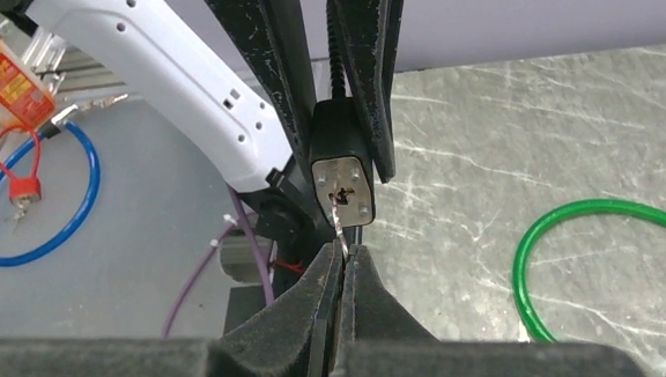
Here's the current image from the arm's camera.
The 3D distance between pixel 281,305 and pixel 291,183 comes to 0.314 m.
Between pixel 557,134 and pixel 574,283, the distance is 0.184 m.
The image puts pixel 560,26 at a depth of 0.626 m.
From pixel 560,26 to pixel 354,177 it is 0.588 m.
